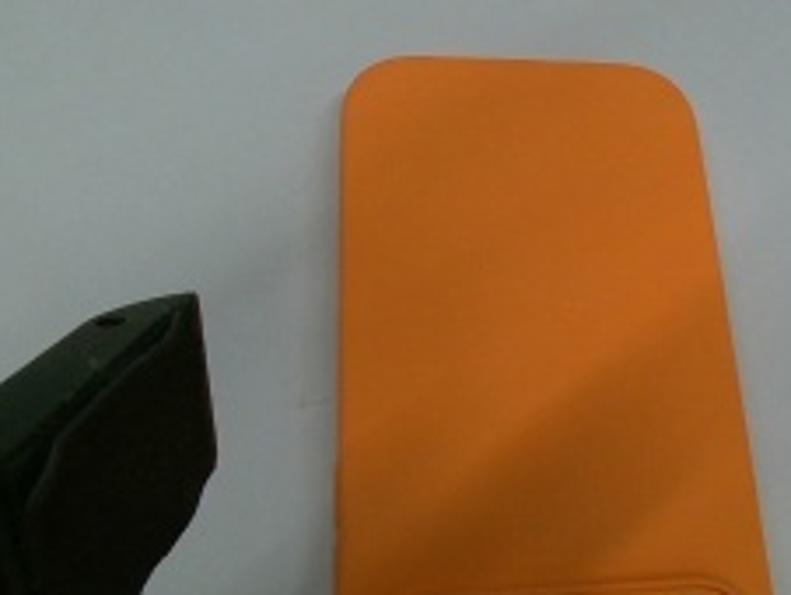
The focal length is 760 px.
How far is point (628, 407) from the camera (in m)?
0.14
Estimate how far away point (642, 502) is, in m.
0.13
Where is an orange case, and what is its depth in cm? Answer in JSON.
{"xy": [544, 393], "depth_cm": 13.9}
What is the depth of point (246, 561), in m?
0.13
